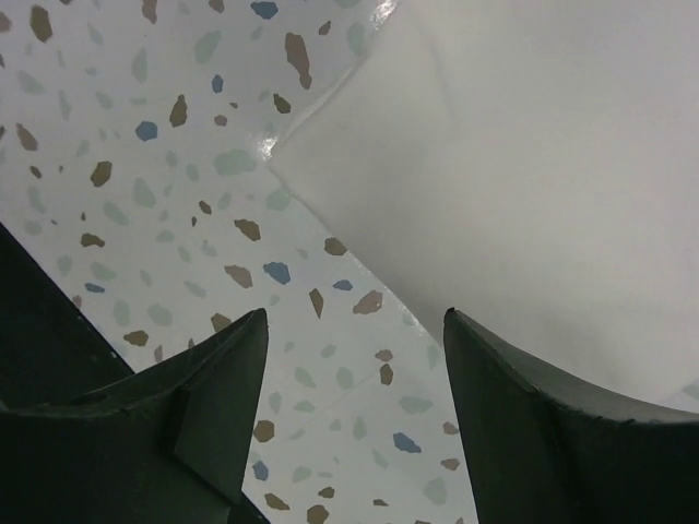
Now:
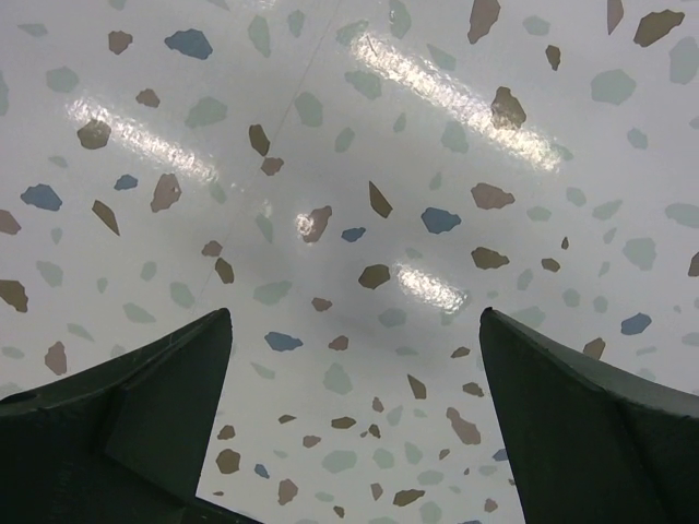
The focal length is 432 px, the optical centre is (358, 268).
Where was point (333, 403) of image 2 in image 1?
[424, 507]
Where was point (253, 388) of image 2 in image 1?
[366, 468]
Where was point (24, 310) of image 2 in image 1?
hidden
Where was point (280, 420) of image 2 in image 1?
[374, 502]
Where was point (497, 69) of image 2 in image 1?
[670, 314]
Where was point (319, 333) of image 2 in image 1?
[438, 449]
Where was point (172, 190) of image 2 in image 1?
[375, 303]
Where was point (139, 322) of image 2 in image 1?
[302, 384]
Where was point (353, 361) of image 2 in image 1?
[455, 482]
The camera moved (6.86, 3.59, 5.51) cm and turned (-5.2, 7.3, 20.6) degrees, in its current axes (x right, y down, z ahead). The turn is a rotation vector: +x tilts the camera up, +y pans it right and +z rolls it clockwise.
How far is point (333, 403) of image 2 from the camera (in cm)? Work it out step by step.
Match in image 1: (424, 507)
Lens distortion: small
Without the rotation = (424, 507) rotated by (5.2, -7.3, -20.6) degrees = (436, 428)
Disparity in x = 436 - 333 = 103 px
Pixels from centre = 436 - 358 = 78 px
Depth = (focal length × move right - pixels from centre × move ahead) / disparity = (432 × 6.86 - 78 × 5.51) / 103 = (2963.52 - 429.78) / 103 = 2533.74 / 103 = 24.6 cm
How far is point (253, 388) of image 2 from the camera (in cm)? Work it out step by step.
Match in image 1: (366, 468)
Lens distortion: small
Without the rotation = (366, 468) rotated by (5.2, -7.3, -20.6) degrees = (373, 417)
Disparity in x = 373 - 253 = 120 px
Pixels from centre = 373 - 358 = 15 px
Depth = (focal length × move right - pixels from centre × move ahead) / disparity = (432 × 6.86 - 15 × 5.51) / 120 = (2963.52 - 82.65) / 120 = 2880.87 / 120 = 24.0 cm
